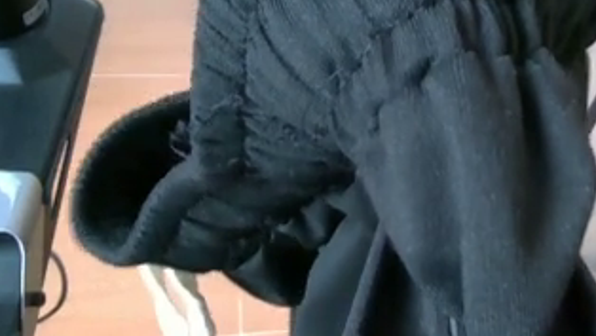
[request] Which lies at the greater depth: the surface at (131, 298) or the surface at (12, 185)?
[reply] the surface at (131, 298)
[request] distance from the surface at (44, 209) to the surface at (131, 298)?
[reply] approximately 937 millimeters
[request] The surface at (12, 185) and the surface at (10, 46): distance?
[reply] approximately 134 millimeters
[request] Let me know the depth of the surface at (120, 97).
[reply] approximately 1746 millimeters
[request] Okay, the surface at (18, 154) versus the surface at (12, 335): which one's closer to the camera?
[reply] the surface at (12, 335)
